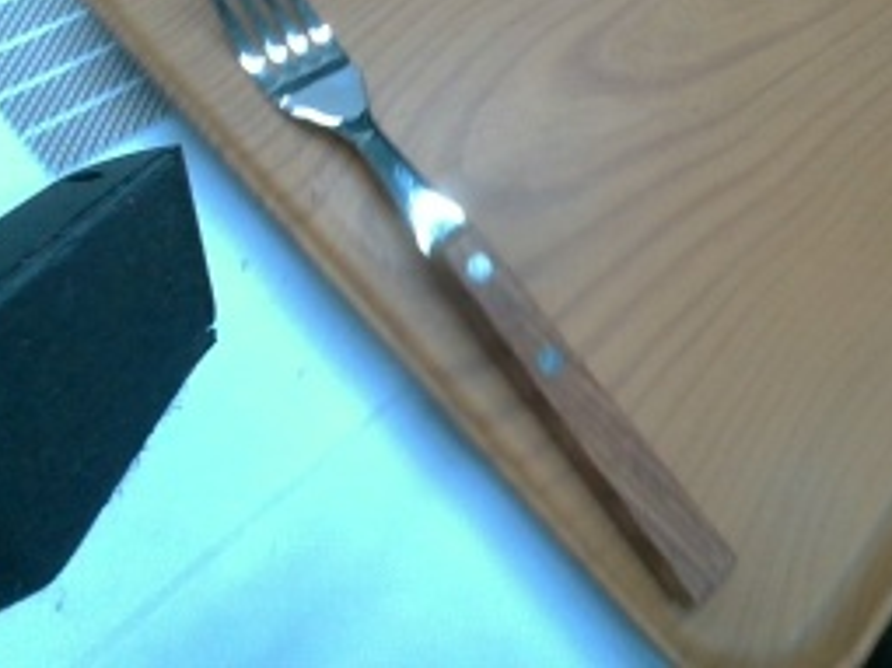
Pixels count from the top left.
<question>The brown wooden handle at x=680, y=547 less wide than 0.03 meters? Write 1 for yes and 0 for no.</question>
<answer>1</answer>
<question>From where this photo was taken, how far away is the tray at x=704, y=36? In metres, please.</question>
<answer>Approx. 0.240 meters.</answer>
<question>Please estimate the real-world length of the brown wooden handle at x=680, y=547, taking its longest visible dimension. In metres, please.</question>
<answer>Approx. 0.102 meters.</answer>
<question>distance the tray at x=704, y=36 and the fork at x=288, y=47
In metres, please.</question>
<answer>Approx. 0.127 meters.</answer>
